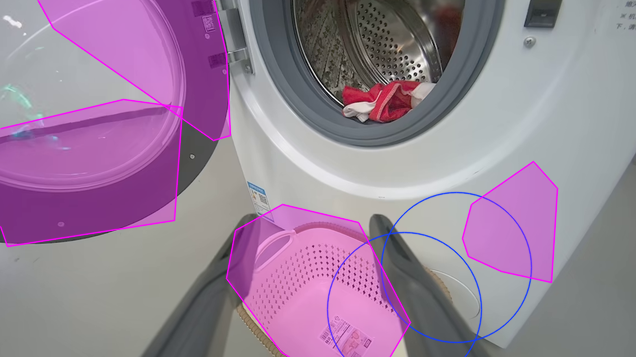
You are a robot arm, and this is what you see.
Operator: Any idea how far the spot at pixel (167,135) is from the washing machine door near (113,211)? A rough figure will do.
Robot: Estimated: 143 millimetres.
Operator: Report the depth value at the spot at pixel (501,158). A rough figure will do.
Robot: Approximately 282 millimetres.
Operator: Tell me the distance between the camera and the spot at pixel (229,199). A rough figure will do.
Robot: Looks like 815 millimetres.
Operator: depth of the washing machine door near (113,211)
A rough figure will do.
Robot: Close to 402 millimetres.
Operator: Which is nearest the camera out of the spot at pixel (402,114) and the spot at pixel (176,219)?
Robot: The closer one is the spot at pixel (402,114).
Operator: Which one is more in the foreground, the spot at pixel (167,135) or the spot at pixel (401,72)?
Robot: The spot at pixel (167,135) is the nearer one.
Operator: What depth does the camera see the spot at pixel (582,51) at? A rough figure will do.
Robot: 206 millimetres, roughly.
